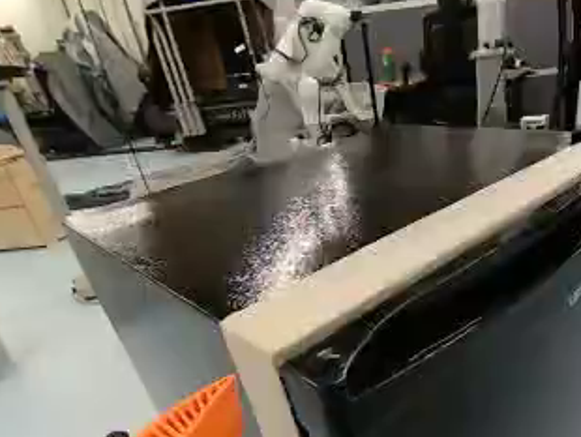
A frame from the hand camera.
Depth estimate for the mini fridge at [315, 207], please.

around 399 millimeters

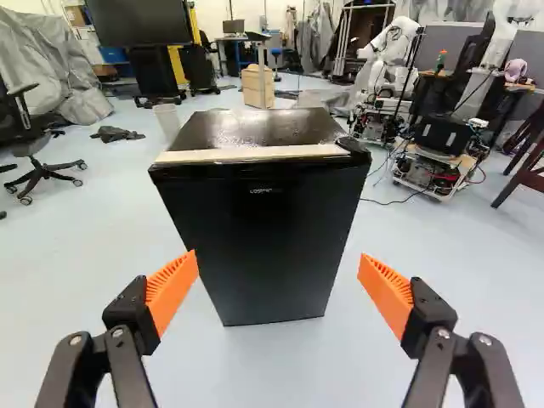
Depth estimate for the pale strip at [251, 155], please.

around 464 millimeters

